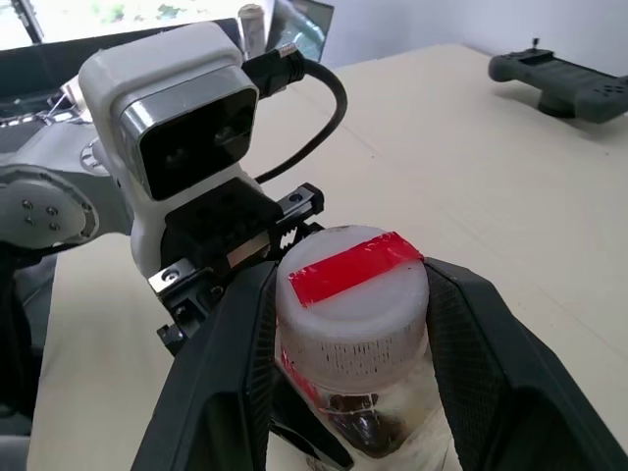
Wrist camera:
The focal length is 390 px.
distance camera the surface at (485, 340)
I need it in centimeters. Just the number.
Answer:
6.5
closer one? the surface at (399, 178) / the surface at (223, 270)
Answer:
surface at (223, 270)
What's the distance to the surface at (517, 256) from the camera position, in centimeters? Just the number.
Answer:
34.9
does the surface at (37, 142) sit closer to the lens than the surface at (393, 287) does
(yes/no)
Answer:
No
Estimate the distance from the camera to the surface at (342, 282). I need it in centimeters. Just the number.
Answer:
9.0
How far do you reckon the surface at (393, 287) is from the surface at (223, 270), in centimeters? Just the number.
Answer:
8.1
